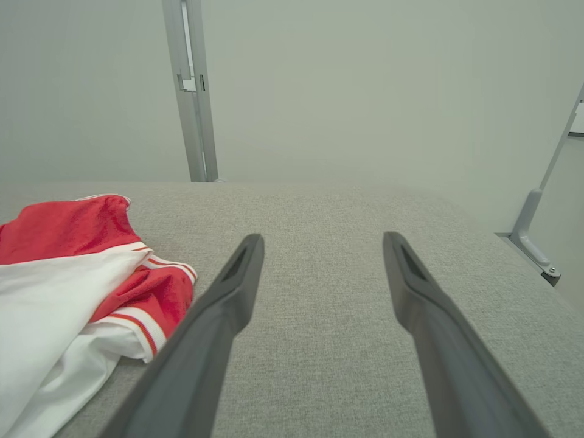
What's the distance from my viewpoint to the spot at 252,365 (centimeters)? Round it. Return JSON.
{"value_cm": 22}
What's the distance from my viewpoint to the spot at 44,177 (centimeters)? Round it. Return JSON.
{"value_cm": 82}
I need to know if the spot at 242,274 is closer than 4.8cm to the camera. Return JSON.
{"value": false}
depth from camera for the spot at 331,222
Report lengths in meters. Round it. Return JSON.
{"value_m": 0.39}
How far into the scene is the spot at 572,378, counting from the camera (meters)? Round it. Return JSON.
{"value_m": 0.21}
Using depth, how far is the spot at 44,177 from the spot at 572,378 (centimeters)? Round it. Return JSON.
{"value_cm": 109}
